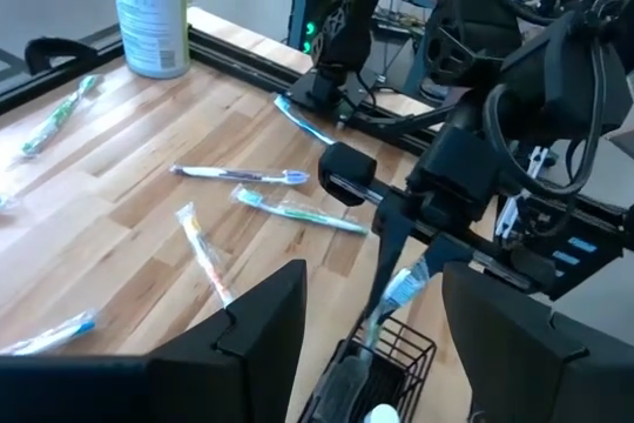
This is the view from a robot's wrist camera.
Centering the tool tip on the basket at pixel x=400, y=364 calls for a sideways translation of 6 cm to the right.
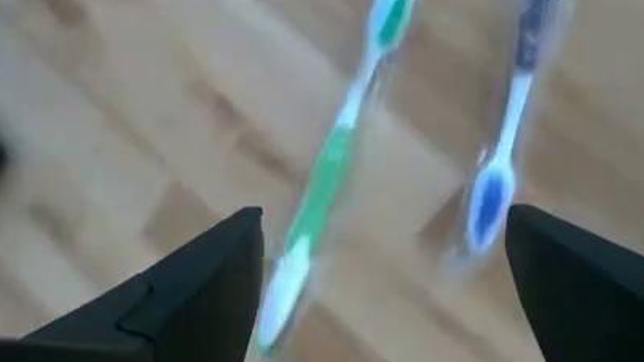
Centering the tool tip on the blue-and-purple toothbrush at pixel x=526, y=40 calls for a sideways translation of 5 cm to the right.
